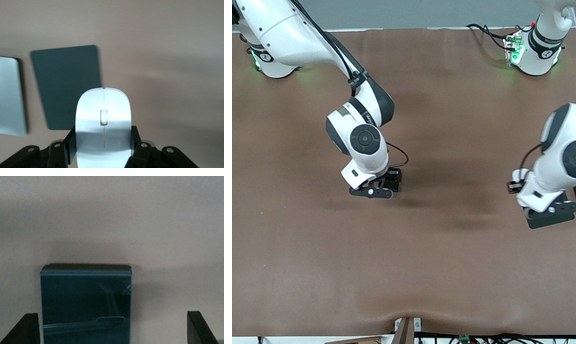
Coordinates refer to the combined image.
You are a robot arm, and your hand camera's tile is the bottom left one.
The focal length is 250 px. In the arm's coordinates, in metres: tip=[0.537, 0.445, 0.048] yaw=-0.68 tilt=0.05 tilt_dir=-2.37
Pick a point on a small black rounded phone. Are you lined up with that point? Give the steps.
Small black rounded phone: pixel (86, 314)
Where the gripper would land: (115, 296)
Gap right in the image: about -0.024 m
Gap up in the image: about -0.014 m
Image right, in the arm's axes = (cos(yaw), sin(yaw)) = (cos(-0.68), sin(-0.68)) = (0.778, -0.629)
Image up, in the arm's axes = (-sin(yaw), cos(yaw)) = (0.629, 0.778)
Move = gap right * image right + gap up * image up = -0.024 * (0.778, -0.629) + (-0.014) * (0.629, 0.778) = (-0.027, 0.004) m
Target = tip + move = (0.537, 0.445) + (-0.027, 0.004) = (0.510, 0.449) m
Distance to move = sqrt((-0.027)^2 + 0.004^2) = 0.027 m
Lined up (within 0.02 m)? 0.027 >= 0.02, so no
